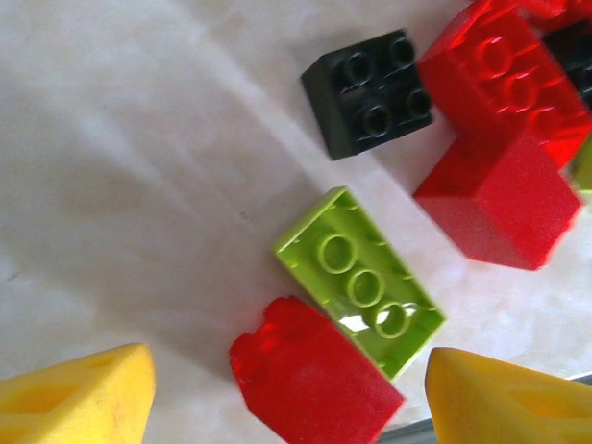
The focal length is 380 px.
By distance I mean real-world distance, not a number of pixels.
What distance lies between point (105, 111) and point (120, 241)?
0.039m

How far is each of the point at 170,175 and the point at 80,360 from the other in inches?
2.33

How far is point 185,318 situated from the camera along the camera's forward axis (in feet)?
0.398

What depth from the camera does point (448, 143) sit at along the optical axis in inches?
5.89

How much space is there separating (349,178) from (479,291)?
76mm

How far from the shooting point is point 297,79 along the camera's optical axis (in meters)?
0.129

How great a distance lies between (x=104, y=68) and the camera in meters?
0.110

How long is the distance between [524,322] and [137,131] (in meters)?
0.174

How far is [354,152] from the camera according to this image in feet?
0.388

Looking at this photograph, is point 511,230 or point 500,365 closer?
point 500,365

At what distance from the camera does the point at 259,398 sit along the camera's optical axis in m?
0.104

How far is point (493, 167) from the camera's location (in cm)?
12.1

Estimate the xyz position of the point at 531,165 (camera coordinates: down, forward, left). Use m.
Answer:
(-0.018, 0.124, -0.077)

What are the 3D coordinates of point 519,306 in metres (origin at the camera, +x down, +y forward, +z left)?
(0.037, 0.166, -0.098)

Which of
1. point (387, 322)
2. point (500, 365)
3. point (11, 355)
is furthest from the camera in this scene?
point (387, 322)

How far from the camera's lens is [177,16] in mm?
116

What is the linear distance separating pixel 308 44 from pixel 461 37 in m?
0.051

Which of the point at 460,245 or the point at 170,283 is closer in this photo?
the point at 170,283

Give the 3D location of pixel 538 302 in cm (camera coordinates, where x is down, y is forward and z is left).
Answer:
(3.6, 17.0, -10.9)

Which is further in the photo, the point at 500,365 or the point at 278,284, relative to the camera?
the point at 278,284

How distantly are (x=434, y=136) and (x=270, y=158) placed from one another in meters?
0.066

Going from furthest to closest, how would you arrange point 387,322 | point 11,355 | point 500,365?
1. point 387,322
2. point 11,355
3. point 500,365

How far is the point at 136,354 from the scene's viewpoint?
0.085 metres
